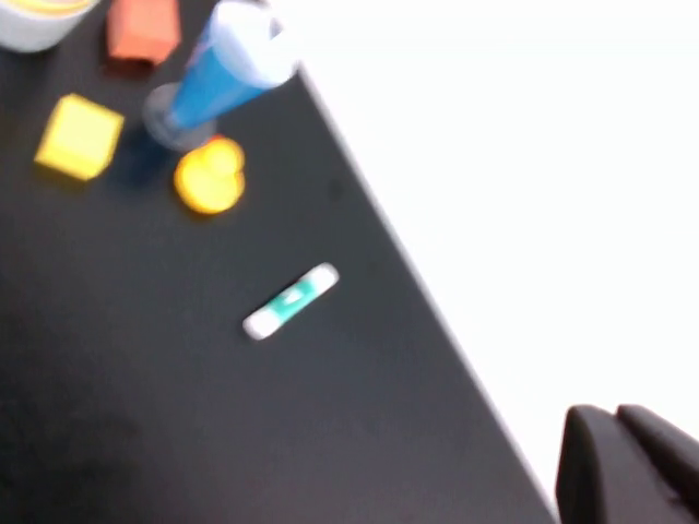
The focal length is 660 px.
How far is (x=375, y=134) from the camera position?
2.083 feet

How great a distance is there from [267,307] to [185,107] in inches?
6.56

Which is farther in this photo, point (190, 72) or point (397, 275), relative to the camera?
point (397, 275)

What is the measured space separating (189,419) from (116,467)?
0.059m

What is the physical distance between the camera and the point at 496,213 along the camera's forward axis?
602 mm

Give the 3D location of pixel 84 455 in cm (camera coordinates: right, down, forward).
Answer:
(-16.6, 12.1, 43.2)

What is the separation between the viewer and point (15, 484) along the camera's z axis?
0.404 metres

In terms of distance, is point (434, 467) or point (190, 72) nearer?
point (190, 72)

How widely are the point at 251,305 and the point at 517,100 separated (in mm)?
277

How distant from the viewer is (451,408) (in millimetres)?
644

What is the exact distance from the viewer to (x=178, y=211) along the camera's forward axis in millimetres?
514

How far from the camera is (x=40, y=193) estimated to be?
45.6 centimetres

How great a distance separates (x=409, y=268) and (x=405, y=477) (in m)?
0.198

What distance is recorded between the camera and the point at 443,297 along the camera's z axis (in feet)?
2.193

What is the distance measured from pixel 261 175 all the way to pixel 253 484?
0.831 feet

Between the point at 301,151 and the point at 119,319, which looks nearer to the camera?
the point at 119,319

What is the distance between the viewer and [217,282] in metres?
0.518

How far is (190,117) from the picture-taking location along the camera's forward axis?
50.3cm

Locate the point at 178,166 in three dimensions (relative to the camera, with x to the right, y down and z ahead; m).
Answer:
(-0.128, -0.082, 0.523)

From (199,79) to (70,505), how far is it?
0.291m

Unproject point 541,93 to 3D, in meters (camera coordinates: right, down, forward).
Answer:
(0.165, -0.146, 0.548)
